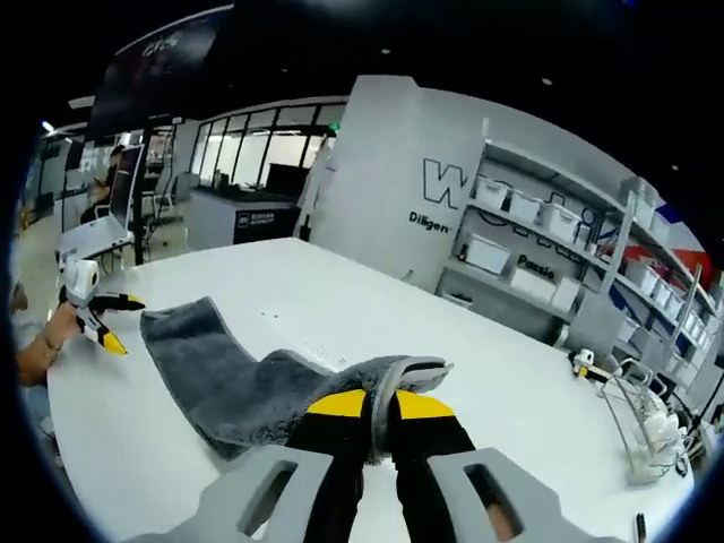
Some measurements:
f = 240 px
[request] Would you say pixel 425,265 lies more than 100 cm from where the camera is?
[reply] yes
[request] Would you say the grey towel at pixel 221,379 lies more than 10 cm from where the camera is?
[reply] yes
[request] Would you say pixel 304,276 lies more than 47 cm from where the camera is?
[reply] yes
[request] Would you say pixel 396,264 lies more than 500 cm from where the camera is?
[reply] no
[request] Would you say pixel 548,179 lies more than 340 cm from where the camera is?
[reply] no
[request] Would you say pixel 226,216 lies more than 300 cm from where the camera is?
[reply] no
